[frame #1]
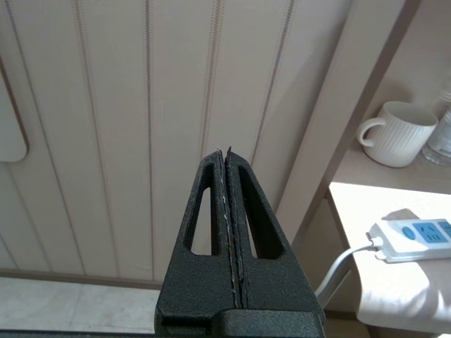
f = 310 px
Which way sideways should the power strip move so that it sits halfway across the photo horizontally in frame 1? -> left
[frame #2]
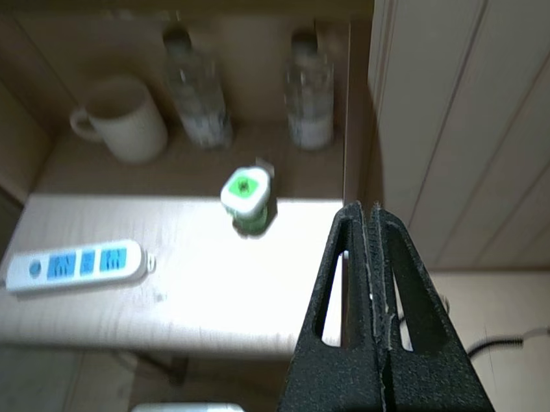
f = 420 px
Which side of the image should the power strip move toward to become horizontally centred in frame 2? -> right
